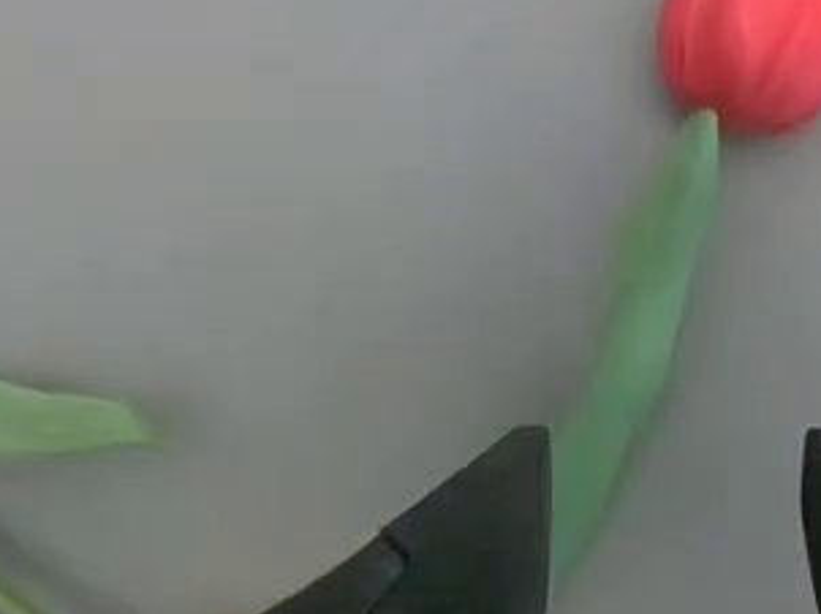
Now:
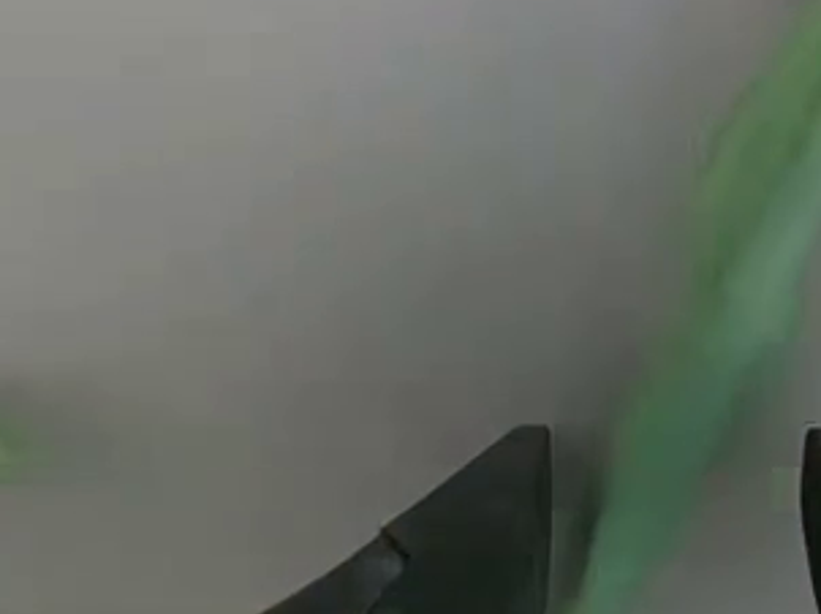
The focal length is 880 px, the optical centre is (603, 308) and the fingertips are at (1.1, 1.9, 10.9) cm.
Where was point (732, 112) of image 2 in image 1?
[625, 214]
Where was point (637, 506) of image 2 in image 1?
[570, 508]
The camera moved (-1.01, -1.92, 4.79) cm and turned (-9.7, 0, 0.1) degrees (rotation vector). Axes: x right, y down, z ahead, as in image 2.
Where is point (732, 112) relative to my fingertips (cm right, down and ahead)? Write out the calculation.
In image 1: (625, 214)
Lens distortion: small
With the camera's turn undone = (625, 214) rotated by (9.7, 0, -0.1) degrees = (625, 59)
Parallax in x = 625 - 732 = -107 px
Pixels from centre = 625 - 603 = 22 px
Depth = (focal length * move right - pixels from centre * move ahead) / parallax = (880 * (-1.01) - 22 * 4.79) / (-107) = (-888.8 - 105.38) / (-107) = -994.18 / (-107) = 9.3 cm
Right of the camera = (x - centre x) * depth / focal length = (732 - 603) * 9.3 / 880 = 1.4 cm
Down from the camera = (y - centre y) * depth / focal length = (112 - 308) * 9.3 / 880 = -2.1 cm
Offset = (right, down, depth) - fingertips = (1.4, -2.1, 9.3) - (1.1, 1.9, 10.9) = (0.3, -4.0, -1.6) cm
If I closed now, would that point be between the fingertips? no
